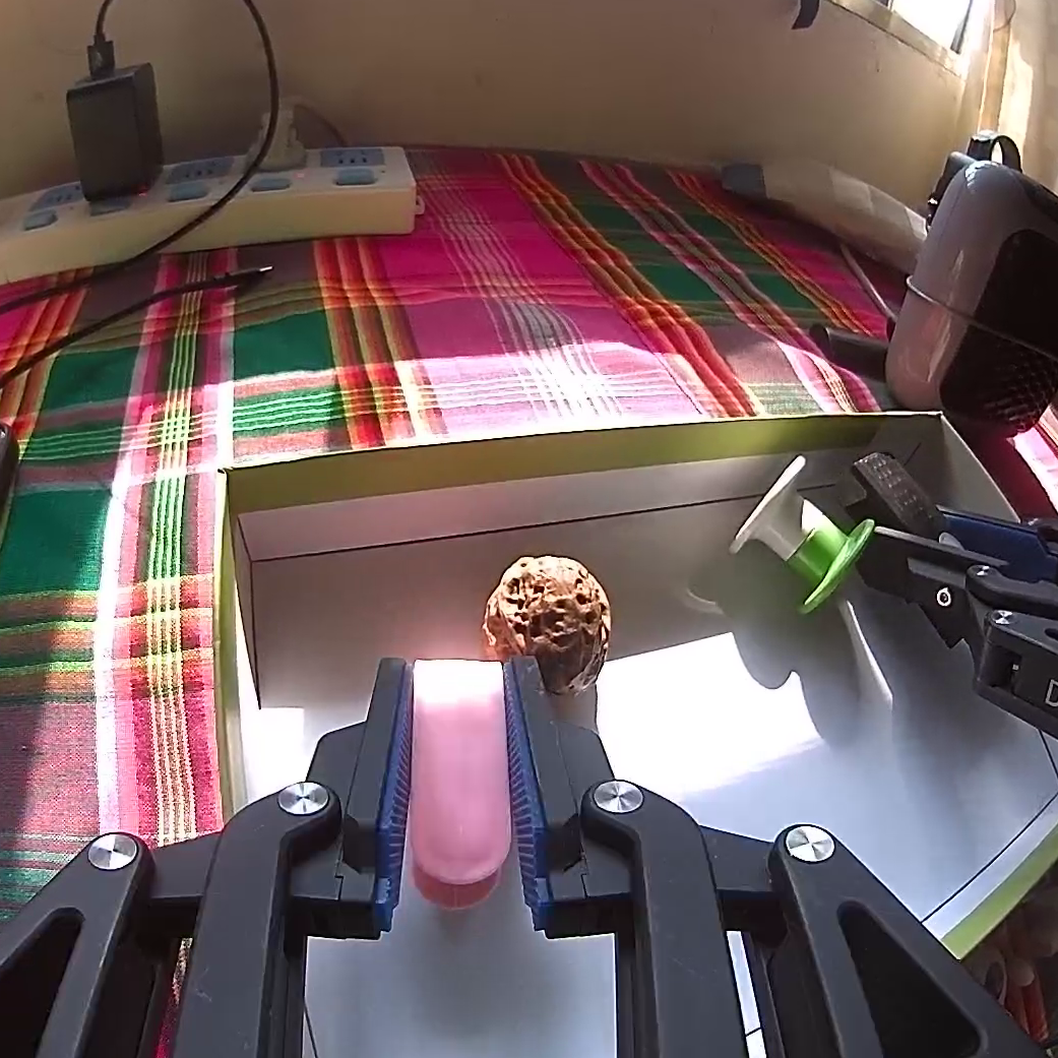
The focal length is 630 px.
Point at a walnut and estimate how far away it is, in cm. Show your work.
Position in the image: (549, 608)
Opposite edges: (496, 588), (607, 652)
Size in pixels = √((607 − 496)² + (652 − 588)²) = 128 px
Physical size ≈ 2.8 cm
Distance = focal length × physical size / size in pixels = 630 × 2.8 / 128 = 13.8 cm
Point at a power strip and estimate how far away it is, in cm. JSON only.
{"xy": [346, 190], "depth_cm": 26.5}
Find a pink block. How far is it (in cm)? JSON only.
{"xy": [458, 832], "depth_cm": 9.5}
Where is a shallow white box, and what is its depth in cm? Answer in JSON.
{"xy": [470, 1030], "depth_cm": 9.2}
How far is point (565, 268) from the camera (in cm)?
28.0
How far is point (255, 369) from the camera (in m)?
0.208
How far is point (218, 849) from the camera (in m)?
0.066
